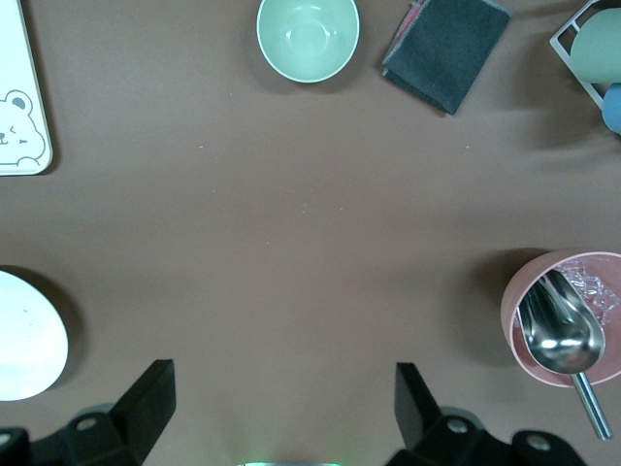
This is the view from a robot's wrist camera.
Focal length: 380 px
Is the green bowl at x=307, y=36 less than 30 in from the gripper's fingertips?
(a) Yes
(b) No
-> (a)
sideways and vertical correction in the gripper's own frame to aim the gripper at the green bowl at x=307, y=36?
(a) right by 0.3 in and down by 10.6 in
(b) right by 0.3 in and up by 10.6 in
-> (b)
